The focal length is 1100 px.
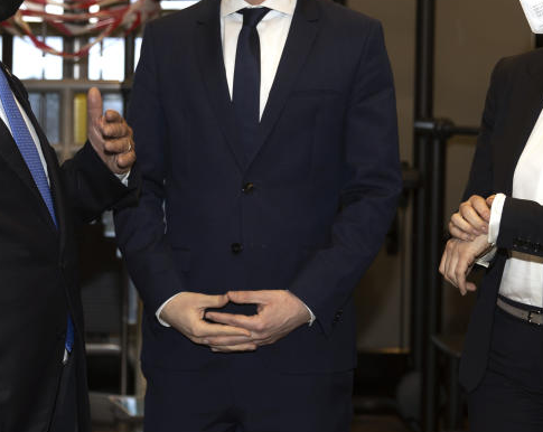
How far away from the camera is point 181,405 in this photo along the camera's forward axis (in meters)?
1.96

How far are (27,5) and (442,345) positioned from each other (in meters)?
1.92

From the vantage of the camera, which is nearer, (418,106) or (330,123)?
(330,123)

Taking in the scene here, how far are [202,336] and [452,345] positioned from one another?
1955 mm

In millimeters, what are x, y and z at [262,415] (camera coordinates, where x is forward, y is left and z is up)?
(1945, 16, -349)

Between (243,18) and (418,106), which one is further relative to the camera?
(418,106)

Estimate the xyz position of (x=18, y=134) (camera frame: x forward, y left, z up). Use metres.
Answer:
(1.75, 0.40, 0.13)

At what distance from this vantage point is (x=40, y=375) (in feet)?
5.63

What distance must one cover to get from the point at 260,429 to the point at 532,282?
1.77 ft

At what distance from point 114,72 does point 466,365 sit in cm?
314

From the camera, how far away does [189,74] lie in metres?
2.01

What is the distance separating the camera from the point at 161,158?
205 centimetres

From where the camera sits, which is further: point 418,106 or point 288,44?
point 418,106

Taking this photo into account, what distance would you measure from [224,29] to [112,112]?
1.18 ft

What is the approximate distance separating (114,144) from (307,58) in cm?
39

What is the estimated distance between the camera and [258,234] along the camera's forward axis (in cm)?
195

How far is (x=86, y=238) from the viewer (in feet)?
12.6

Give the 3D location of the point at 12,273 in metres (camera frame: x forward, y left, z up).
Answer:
(1.66, 0.39, -0.09)

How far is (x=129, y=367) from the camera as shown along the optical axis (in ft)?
15.5

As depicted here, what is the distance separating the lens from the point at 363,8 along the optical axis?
193 inches

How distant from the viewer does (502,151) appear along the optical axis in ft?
6.74
